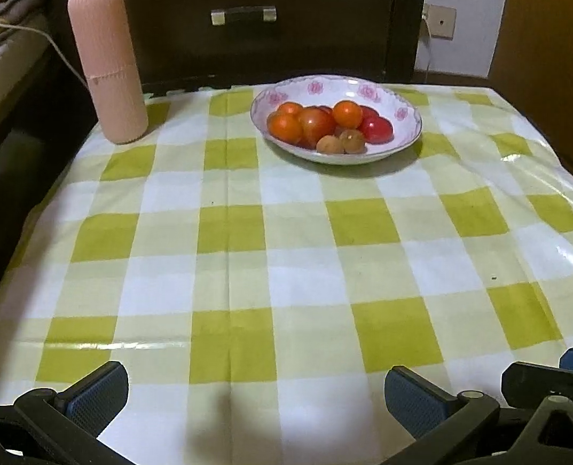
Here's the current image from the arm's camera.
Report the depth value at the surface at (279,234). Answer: The surface at (279,234) sits about 13.2 inches away.
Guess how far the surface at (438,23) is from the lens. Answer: About 36.6 inches from the camera.
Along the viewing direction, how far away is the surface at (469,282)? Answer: Its depth is about 11.7 inches.
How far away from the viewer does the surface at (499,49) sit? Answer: About 37.8 inches from the camera.
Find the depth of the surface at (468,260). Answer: I'd estimate 12.3 inches.
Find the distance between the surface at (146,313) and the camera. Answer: Maybe 10.8 inches.
